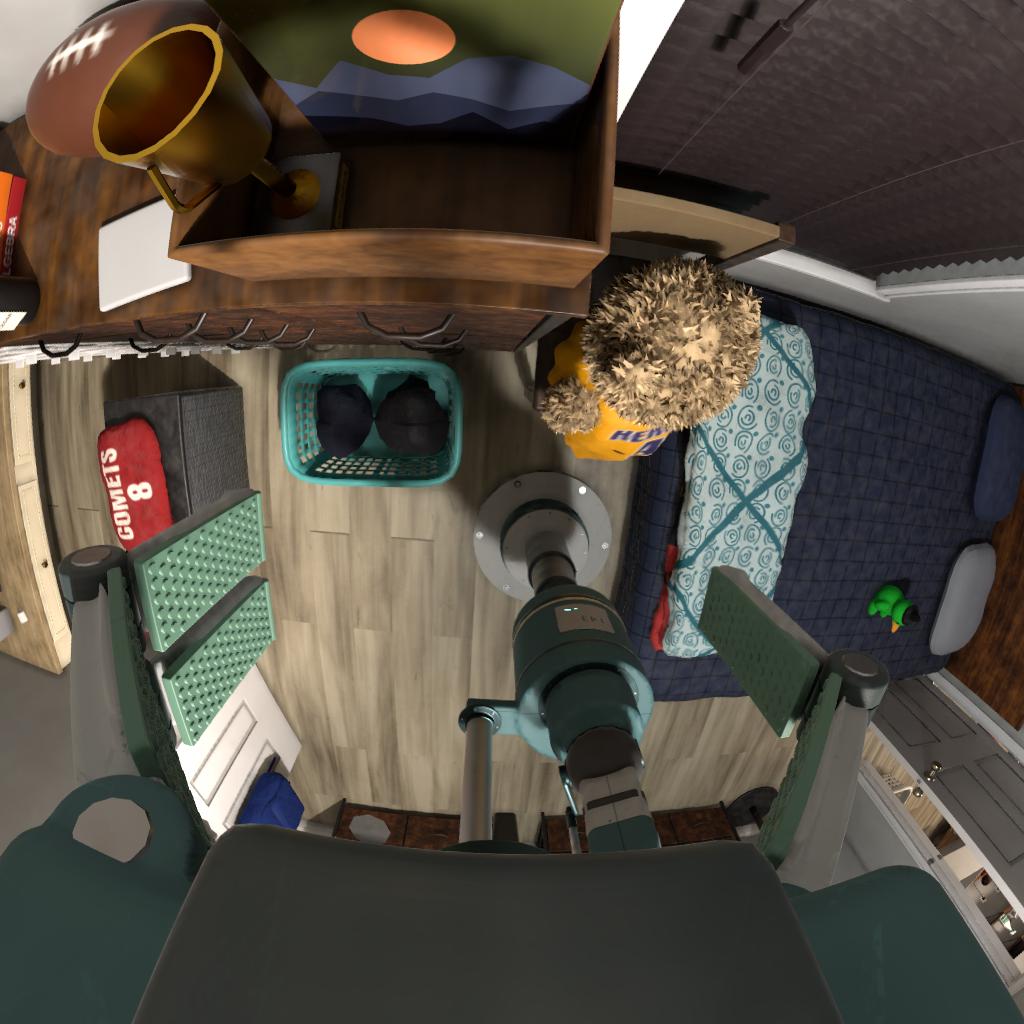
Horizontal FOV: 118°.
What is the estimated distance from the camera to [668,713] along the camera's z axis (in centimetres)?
232.6

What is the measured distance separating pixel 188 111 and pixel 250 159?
0.058 m

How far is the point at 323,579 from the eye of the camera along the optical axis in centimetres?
205.5

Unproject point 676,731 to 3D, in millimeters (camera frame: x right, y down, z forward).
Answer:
(874, 1167, 2368)

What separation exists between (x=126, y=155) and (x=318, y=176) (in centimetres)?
21.3

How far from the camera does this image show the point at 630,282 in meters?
0.782

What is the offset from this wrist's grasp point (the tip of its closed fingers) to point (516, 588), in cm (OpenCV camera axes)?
(2.8, 29.0, 186.5)

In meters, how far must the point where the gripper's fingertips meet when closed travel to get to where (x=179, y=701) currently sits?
0.108

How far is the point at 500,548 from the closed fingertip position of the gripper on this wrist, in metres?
1.737

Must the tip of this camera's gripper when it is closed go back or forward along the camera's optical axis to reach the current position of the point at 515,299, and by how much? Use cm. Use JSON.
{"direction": "forward", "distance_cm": 23.1}

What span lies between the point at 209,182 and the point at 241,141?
0.040 metres

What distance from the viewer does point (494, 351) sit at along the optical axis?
1806mm

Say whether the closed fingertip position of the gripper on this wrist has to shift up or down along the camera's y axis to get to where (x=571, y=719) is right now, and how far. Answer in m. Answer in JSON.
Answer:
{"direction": "down", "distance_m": 0.345}

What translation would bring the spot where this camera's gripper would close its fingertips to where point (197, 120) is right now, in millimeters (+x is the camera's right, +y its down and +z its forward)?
(-137, -209, -27)

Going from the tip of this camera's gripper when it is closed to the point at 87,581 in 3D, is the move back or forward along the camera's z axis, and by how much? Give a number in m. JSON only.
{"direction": "back", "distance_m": 0.089}

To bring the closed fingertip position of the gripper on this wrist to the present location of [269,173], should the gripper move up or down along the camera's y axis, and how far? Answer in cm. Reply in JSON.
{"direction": "up", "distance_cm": 27.1}

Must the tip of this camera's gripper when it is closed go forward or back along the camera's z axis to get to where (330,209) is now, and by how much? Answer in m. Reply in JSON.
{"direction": "forward", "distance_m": 0.162}

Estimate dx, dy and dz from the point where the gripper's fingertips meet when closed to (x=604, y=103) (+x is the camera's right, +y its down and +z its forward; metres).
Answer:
(0.069, -0.291, 0.068)

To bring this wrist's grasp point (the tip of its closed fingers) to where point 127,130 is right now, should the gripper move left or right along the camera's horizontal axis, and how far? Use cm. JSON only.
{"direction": "left", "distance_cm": 20.0}

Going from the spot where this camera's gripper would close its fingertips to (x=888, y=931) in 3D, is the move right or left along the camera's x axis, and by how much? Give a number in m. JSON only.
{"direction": "right", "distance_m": 0.046}
